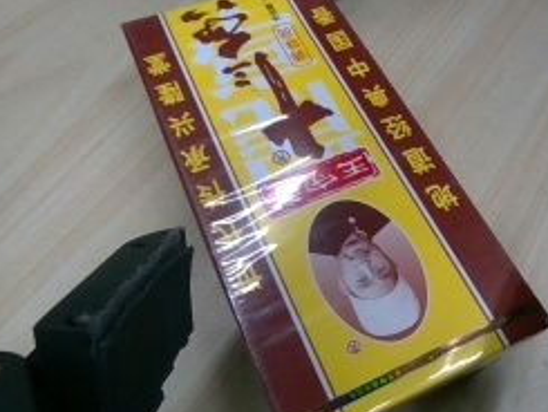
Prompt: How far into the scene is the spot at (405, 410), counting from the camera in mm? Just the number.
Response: 111

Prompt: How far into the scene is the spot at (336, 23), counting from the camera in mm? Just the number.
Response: 138

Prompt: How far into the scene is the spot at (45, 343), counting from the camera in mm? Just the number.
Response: 64

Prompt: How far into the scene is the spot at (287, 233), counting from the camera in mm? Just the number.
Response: 109

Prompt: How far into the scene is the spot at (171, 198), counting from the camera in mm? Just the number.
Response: 143

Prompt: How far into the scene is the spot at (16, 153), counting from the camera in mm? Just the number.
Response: 154

